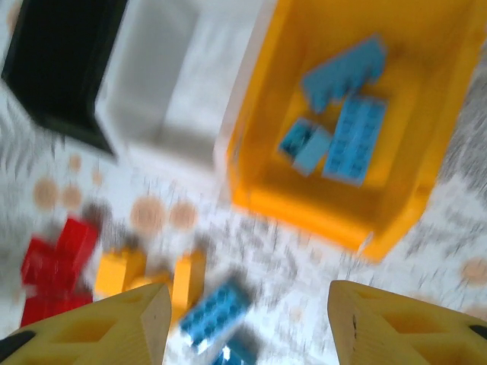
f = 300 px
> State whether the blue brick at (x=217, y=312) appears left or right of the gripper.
left
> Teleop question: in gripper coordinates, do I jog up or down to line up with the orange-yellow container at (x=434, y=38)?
up
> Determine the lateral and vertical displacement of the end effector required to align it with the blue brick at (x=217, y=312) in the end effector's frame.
2.5 cm to the left; 14.1 cm down
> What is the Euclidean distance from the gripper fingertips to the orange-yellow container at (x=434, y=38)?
22.4 cm
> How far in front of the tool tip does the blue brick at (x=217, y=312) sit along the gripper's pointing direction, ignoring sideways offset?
11.8 cm
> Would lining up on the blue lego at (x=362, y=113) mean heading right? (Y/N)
Y
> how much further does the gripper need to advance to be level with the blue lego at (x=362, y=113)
16.0 cm
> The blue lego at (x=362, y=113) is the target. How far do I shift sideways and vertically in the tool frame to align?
9.1 cm to the right; 2.3 cm up
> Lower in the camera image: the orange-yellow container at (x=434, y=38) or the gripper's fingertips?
the gripper's fingertips
